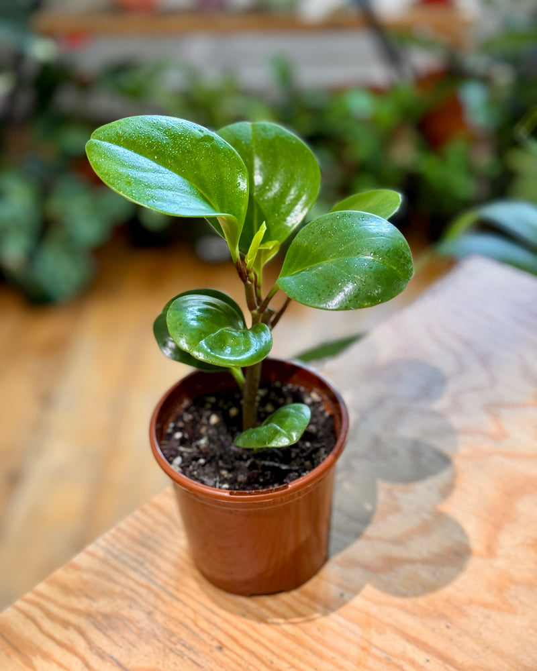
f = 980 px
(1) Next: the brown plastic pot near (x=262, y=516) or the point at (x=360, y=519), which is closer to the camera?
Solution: the brown plastic pot near (x=262, y=516)
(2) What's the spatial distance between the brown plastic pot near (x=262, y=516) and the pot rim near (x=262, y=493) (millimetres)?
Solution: 19 millimetres
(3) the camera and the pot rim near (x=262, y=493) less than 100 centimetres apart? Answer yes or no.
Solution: yes
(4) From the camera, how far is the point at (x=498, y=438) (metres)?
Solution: 0.563 metres
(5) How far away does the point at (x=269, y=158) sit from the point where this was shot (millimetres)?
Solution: 452 millimetres
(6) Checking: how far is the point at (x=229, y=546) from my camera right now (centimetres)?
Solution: 46.9 centimetres
